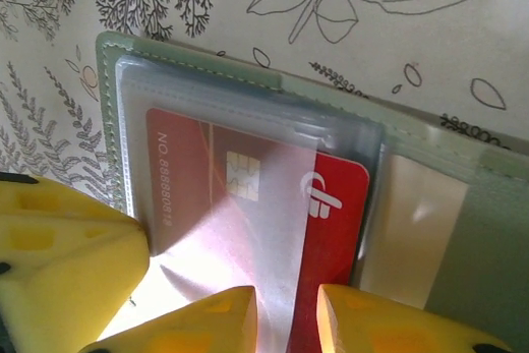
Select right or left: where are the gripper jaws relative to the card holder seen at (x=484, y=236) in the photo?
[A] left [B] right
[A] left

Which way, left or right, should the red credit card seen at (x=338, y=185) be dragged across the image to reach the card holder seen at (x=484, y=236)?
[A] left [B] right
[B] right

